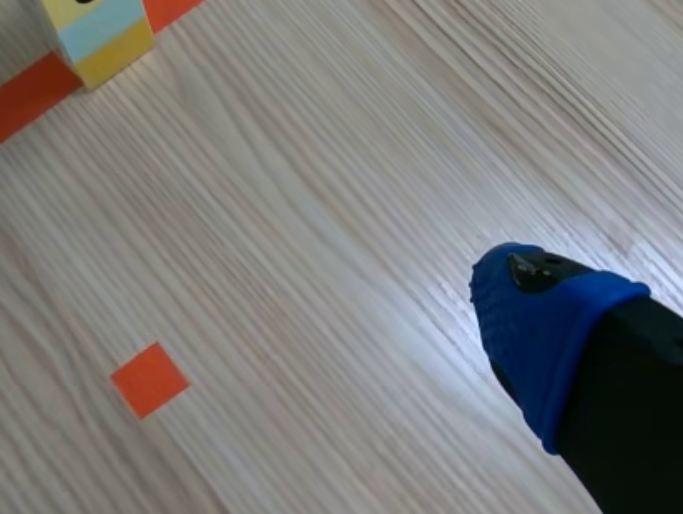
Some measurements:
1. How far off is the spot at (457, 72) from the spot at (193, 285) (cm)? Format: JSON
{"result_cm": 13.0}
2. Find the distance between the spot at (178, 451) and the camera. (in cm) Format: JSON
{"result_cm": 21.4}
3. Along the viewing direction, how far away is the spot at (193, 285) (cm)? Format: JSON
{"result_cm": 22.8}
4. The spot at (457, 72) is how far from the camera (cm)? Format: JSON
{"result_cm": 25.6}
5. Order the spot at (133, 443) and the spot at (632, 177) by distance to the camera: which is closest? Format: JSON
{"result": "spot at (133, 443)"}
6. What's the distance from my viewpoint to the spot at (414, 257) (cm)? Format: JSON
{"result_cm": 23.7}
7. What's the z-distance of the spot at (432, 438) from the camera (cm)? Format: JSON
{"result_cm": 22.3}
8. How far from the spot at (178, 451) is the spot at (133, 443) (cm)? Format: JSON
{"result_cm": 1.5}
